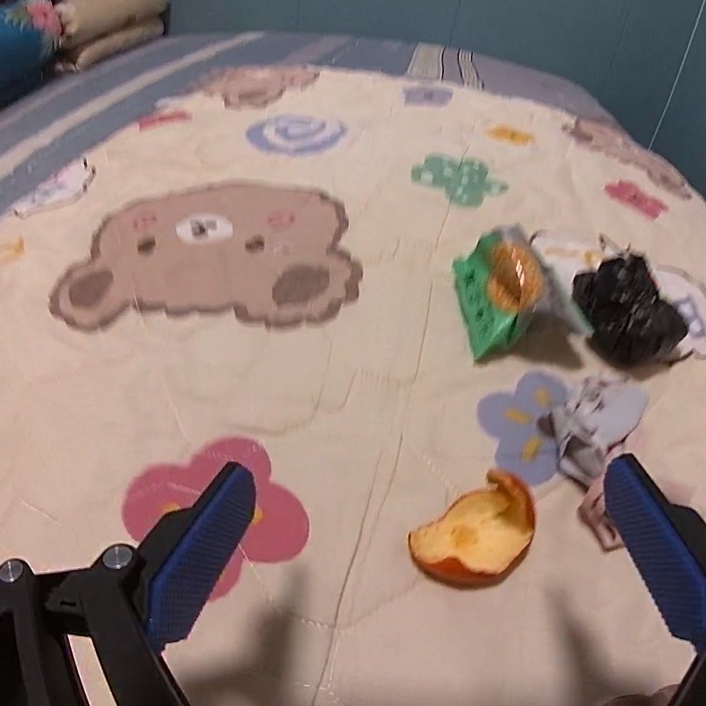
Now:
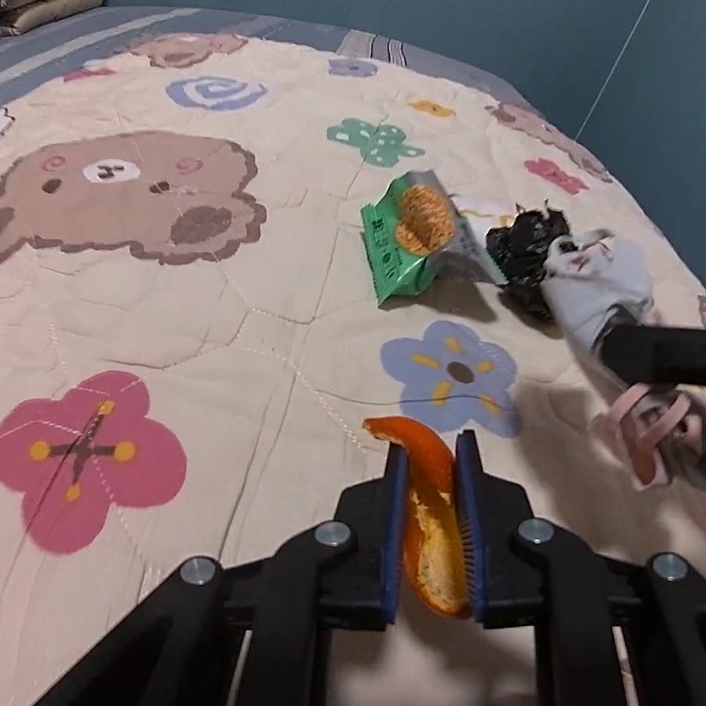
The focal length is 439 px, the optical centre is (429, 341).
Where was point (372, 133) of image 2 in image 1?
[455, 170]
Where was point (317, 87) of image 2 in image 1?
[395, 122]
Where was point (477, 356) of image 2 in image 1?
[565, 407]
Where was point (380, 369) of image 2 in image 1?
[476, 426]
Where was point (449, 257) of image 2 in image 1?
[539, 314]
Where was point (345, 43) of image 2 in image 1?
[414, 61]
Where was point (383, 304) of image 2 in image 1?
[478, 360]
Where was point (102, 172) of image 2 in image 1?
[195, 230]
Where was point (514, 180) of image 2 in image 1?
[596, 209]
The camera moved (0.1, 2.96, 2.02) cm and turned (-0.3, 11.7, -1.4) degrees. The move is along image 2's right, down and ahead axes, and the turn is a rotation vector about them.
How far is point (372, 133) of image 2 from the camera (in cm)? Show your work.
In image 1: (455, 170)
Lens distortion: too large to triangulate
Estimated depth ≈ 39.7 cm
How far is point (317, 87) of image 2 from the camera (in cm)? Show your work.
In image 1: (395, 122)
Lens distortion: too large to triangulate
Estimated depth ≈ 45.1 cm
